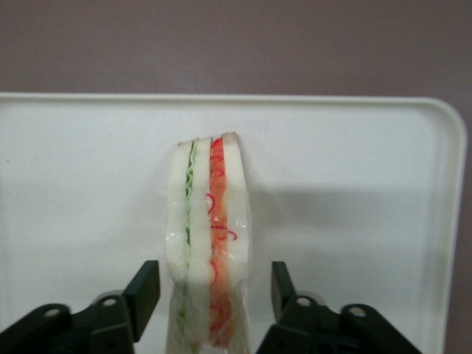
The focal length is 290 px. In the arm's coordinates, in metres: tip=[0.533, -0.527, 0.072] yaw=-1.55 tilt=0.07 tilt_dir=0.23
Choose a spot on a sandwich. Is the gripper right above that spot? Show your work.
Sandwich: at (210, 214)
Spot straight below the gripper: (216, 272)
Gap right in the image ≈ -0.003 m
Gap up in the image ≈ 0.033 m
Image right, in the arm's axes = (cos(yaw), sin(yaw)) = (cos(-1.55), sin(-1.55)) = (0.021, -1.000)
Image up, in the arm's axes = (-sin(yaw), cos(yaw)) = (1.000, 0.021)
Move = gap right × image right + gap up × image up = -0.003 × (0.021, -1.000) + 0.033 × (1.000, 0.021) = (0.033, 0.004) m
Target = tip + move = (0.533, -0.527) + (0.033, 0.004) = (0.566, -0.523) m
Length of the move = √(0.033² + 0.004²) = 0.033 m
Lined up (within 0.02 m)? 0.033 ≥ 0.02, so no
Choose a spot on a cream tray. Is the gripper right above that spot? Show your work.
Cream tray: at (354, 185)
Spot straight below the gripper: (216, 272)
Gap right in the image ≈ 0.103 m
Gap up in the image ≈ 0.041 m
Image right, in the arm's axes = (cos(yaw), sin(yaw)) = (cos(-1.55), sin(-1.55)) = (0.021, -1.000)
Image up, in the arm's axes = (-sin(yaw), cos(yaw)) = (1.000, 0.021)
Move = gap right × image right + gap up × image up = 0.103 × (0.021, -1.000) + 0.041 × (1.000, 0.021) = (0.043, -0.102) m
Target = tip + move = (0.533, -0.527) + (0.043, -0.102) = (0.576, -0.629) m
Length of the move = √(0.043² + (-0.102)²) = 0.111 m
Lined up (within 0.02 m)? 0.111 ≥ 0.02, so no
